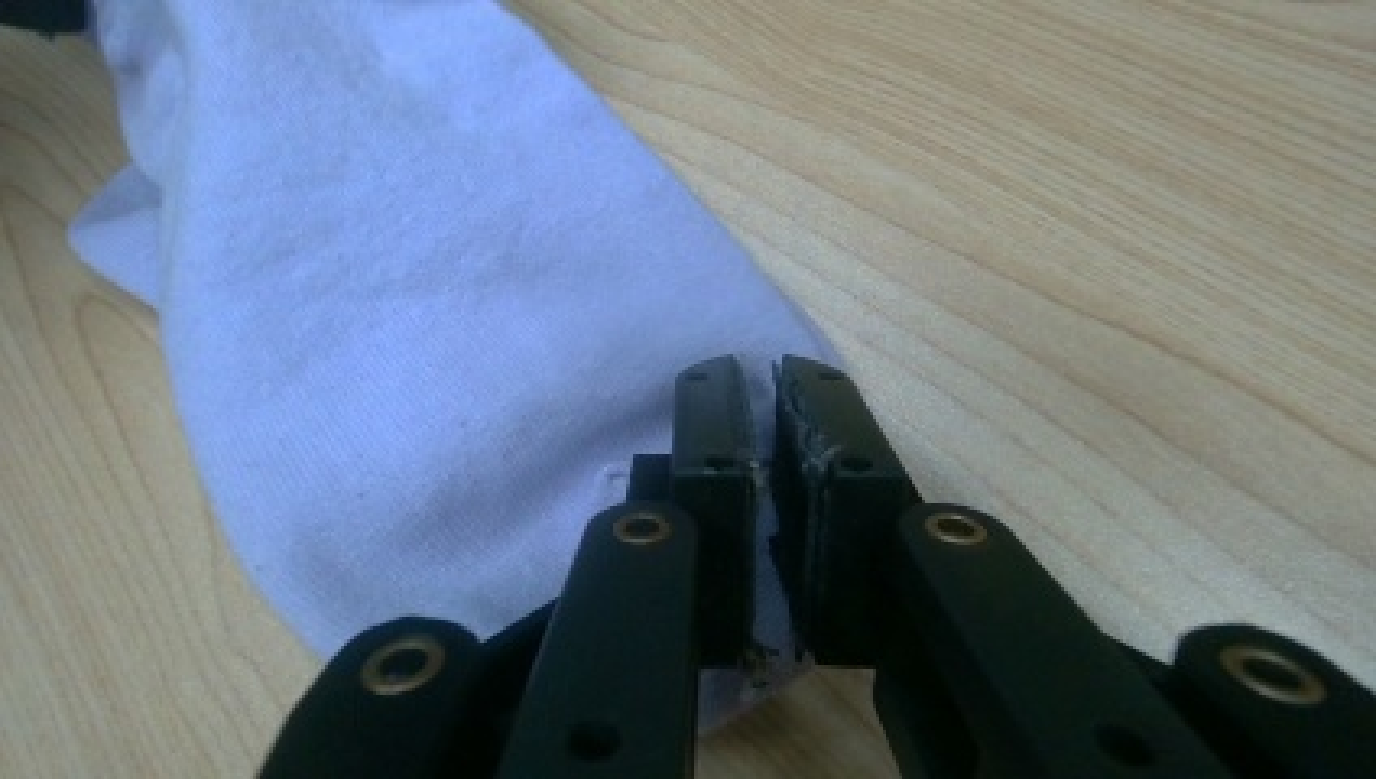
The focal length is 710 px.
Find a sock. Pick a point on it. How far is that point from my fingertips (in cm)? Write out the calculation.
Where the fingertips would meet: pixel (742, 430), depth ≈ 11.2 cm
Sock: pixel (436, 274), depth ≈ 11.9 cm
Ahead = object depth - fingertip depth = 11.9 - 11.2 = 0.7 cm
Right of the fingertips ≈ -5.1 cm
Down from the fingertips ≈ -2.6 cm
Total distance = √(ahead² + right² + down²) = √(0.7² + (-5.1)² + (-2.6)²) = 5.8 cm
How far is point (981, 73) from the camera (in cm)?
14.6
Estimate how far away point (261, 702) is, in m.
0.109
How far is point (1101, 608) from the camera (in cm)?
10.0
